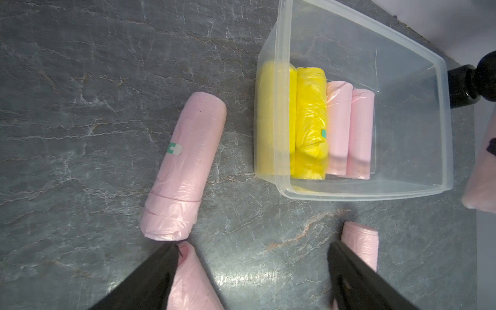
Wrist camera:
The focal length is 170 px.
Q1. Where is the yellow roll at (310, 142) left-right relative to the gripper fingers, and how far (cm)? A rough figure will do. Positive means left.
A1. -8

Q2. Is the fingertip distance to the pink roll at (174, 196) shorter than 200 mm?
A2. yes

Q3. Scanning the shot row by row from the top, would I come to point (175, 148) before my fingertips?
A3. yes

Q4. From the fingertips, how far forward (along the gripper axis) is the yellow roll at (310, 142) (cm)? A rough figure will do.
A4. 14

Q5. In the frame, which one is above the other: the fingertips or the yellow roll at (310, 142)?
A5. the yellow roll at (310, 142)

